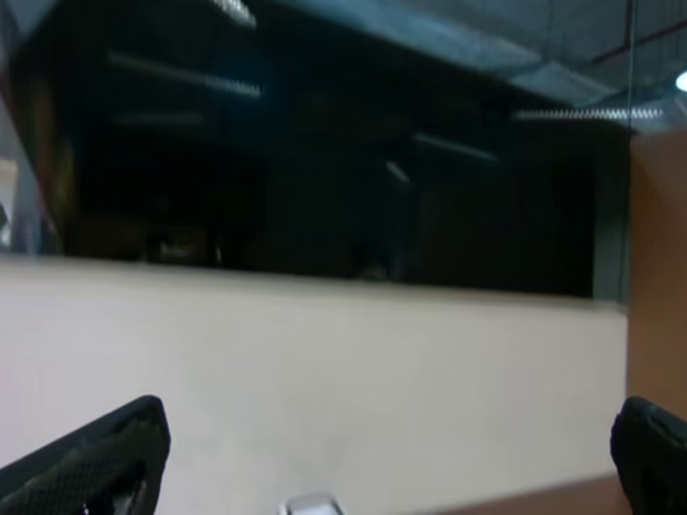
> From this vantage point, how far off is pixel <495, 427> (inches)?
33 in
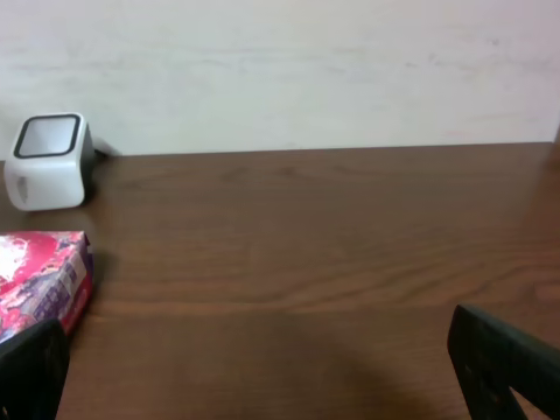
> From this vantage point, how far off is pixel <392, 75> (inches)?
23 in
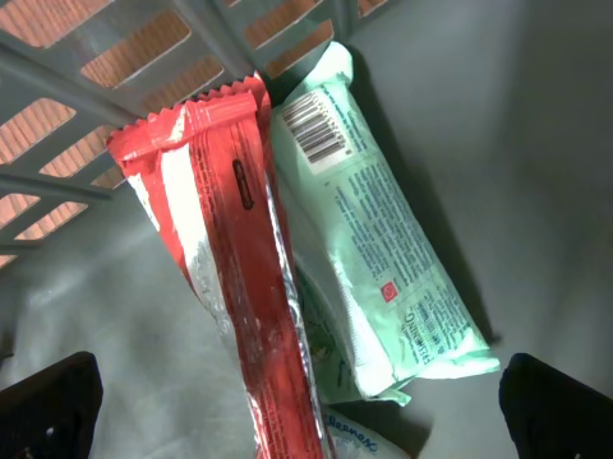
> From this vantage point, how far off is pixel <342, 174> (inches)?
5 in
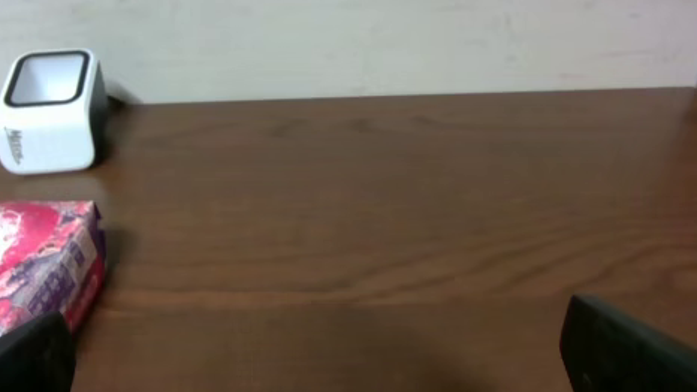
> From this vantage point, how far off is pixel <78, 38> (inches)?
21 in
